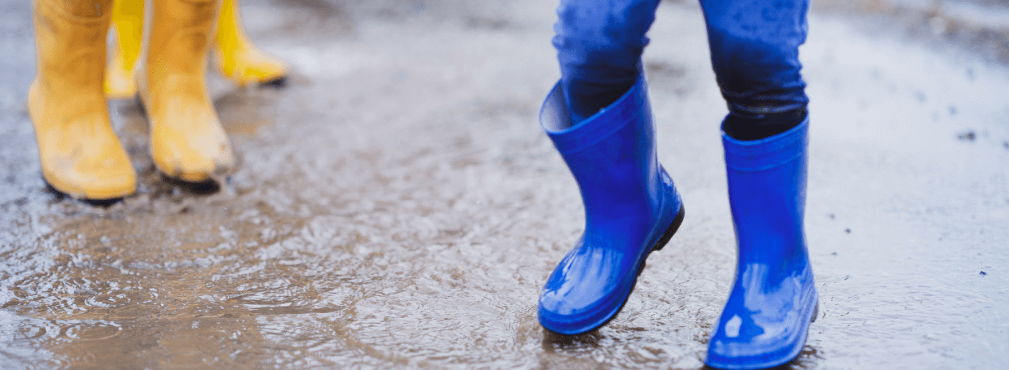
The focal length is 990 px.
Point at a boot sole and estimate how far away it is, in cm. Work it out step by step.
Location: (642, 266)
Edges: (577, 335), (684, 208)
Span in pixels = √((684 − 577)² + (335 − 208)²) = 166 px
Real span ≈ 18.2 cm
Depth = focal length × real span ÷ span in pixels = 990 × 18.2 ÷ 166 = 108.5 cm
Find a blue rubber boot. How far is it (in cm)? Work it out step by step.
Location: (609, 208)
Edges: (591, 329), (640, 77)
Span in pixels = √((640 − 591)² + (329 − 77)²) = 257 px
Real span ≈ 25.7 cm
Depth = focal length × real span ÷ span in pixels = 990 × 25.7 ÷ 257 = 99.0 cm
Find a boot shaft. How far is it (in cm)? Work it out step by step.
Location: (769, 196)
Edges: (769, 138), (773, 269)
Span in pixels = √((773 − 769)² + (269 − 138)²) = 131 px
Real span ≈ 12.5 cm
Depth = focal length × real span ÷ span in pixels = 990 × 12.5 ÷ 131 = 94.5 cm
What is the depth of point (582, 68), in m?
0.94
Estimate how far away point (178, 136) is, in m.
1.47
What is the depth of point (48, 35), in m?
1.39
